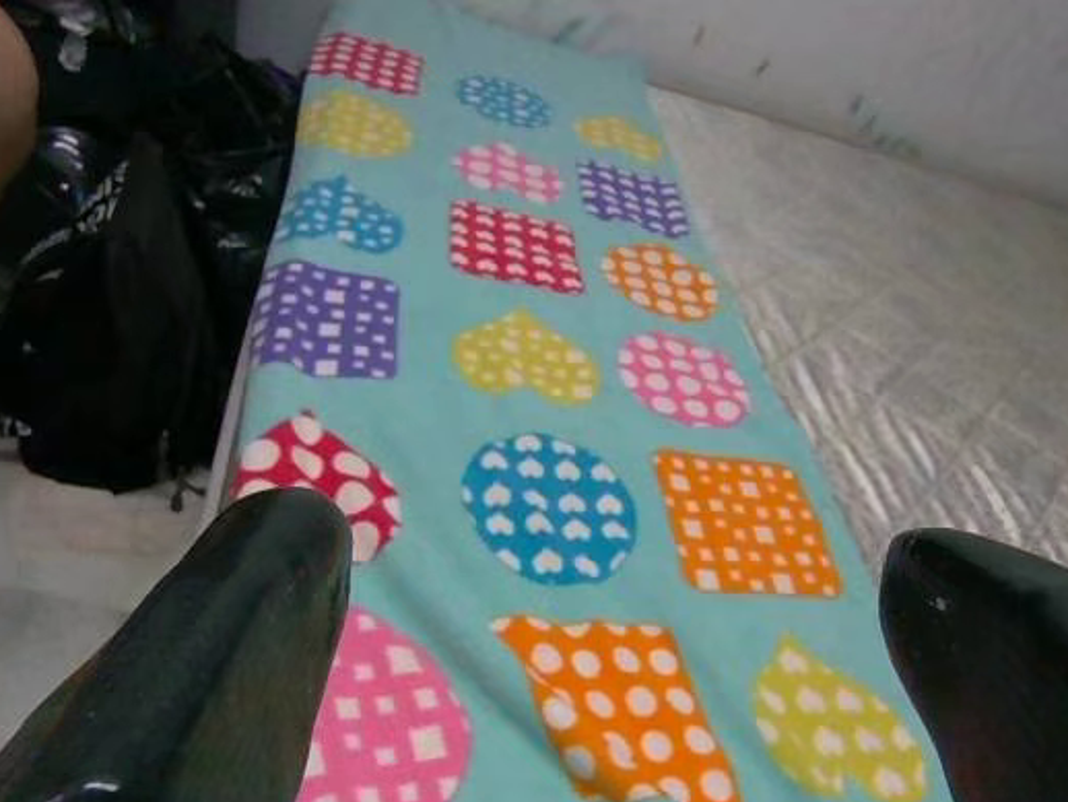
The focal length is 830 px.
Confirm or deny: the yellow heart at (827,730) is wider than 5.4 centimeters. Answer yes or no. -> Yes
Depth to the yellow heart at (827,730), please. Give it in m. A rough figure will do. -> 0.53 meters
